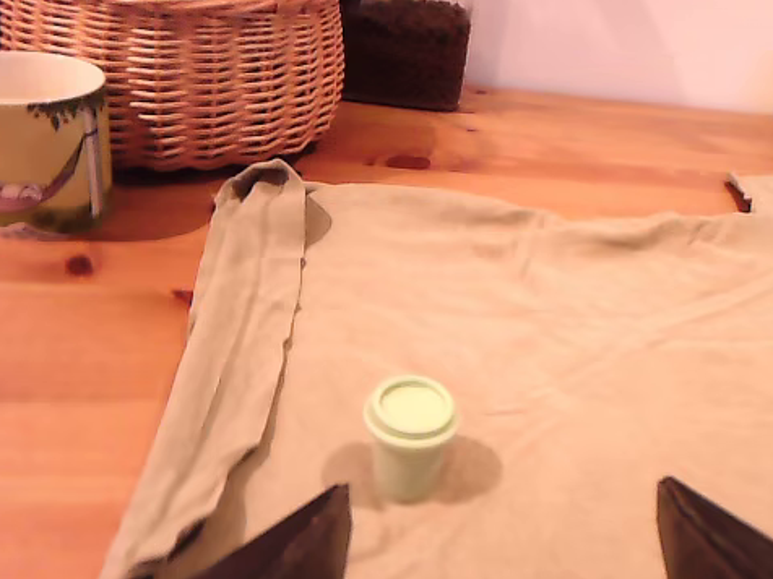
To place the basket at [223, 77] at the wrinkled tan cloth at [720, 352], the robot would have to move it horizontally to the right in the image.
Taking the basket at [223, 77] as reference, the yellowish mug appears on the left side in the photo.
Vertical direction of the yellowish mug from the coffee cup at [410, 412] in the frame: up
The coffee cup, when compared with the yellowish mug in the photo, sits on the right.
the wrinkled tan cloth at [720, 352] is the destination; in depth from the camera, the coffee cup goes farther
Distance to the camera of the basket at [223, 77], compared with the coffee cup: farther.
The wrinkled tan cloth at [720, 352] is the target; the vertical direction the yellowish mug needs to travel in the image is down.
